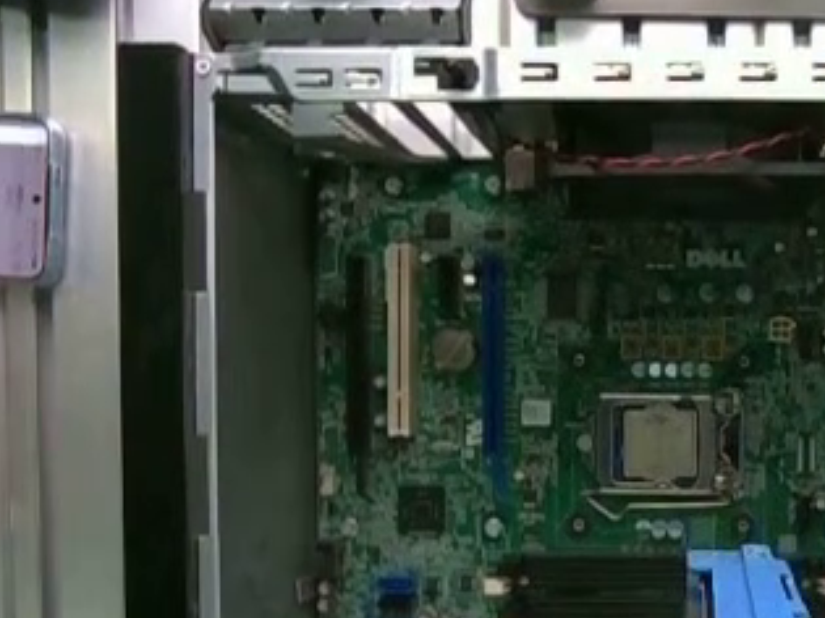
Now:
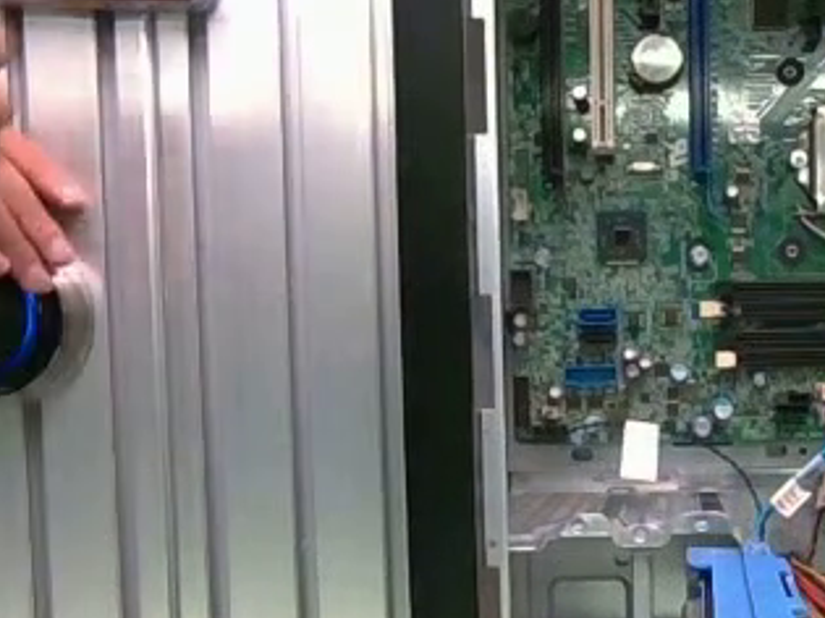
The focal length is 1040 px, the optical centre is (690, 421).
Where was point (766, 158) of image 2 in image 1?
[556, 440]
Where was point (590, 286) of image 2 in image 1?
[392, 554]
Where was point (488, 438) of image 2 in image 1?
out of view
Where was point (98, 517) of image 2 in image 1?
out of view
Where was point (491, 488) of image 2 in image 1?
out of view
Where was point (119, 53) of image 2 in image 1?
out of view
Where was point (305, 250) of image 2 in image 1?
hidden
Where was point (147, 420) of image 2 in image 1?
out of view
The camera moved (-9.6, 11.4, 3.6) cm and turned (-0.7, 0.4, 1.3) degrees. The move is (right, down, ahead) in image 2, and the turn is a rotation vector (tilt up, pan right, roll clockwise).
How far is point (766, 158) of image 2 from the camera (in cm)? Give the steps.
Match in image 1: (556, 440)
Lens distortion: small
Without the rotation = (556, 440) rotated by (0.7, -0.4, -1.3) degrees = (549, 430)
Shift in y = 430 - 158 = 272 px
Pixels from centre = 430 - 421 = 9 px
Depth = (focal length * move down - pixels from centre * move ahead) / shift = (1040 * 11.4 - 9 * 3.6) / 272 = (11856 - 32.4) / 272 = 11823.6 / 272 = 43.5 cm
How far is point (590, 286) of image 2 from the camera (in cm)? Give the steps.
Match in image 1: (392, 554)
Lens distortion: small
Without the rotation = (392, 554) rotated by (0.7, -0.4, -1.3) degrees = (388, 548)
Shift in y = 548 - 286 = 262 px
Pixels from centre = 548 - 421 = 127 px
Depth = (focal length * move down - pixels from centre * move ahead) / shift = (1040 * 11.4 - 127 * 3.6) / 262 = (11856 - 457.2) / 262 = 11398.8 / 262 = 43.5 cm
